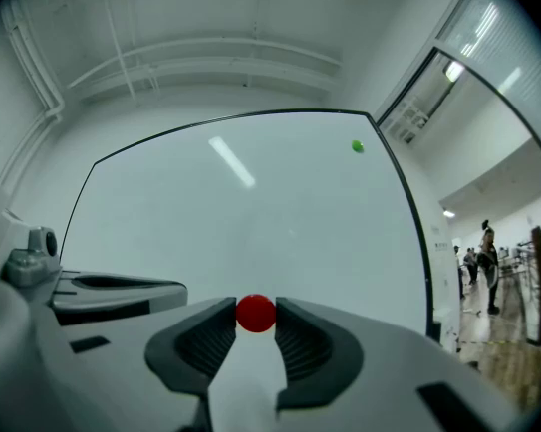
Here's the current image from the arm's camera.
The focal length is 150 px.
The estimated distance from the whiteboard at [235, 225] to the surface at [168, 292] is 18 centimeters.
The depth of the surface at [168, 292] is 9 centimeters.
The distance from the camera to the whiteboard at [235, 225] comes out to 27 centimeters.
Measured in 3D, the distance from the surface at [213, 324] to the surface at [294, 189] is 26 centimeters.
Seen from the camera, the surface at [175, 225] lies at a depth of 27 centimeters.
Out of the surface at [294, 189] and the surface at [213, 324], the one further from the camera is the surface at [294, 189].
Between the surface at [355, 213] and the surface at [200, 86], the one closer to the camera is the surface at [355, 213].
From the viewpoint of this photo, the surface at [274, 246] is 25 centimeters away.
